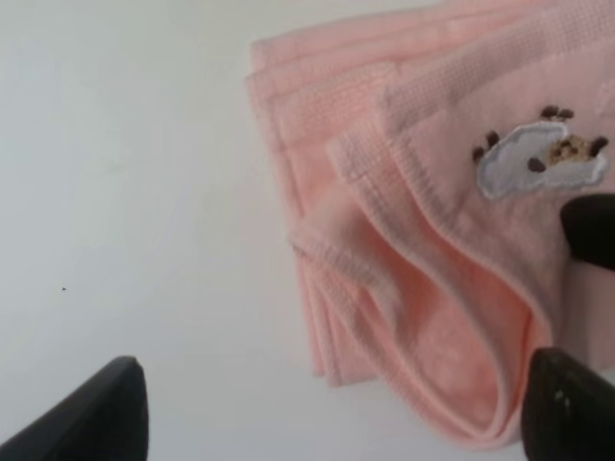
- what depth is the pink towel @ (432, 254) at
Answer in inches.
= 8
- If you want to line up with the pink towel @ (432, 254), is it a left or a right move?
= right
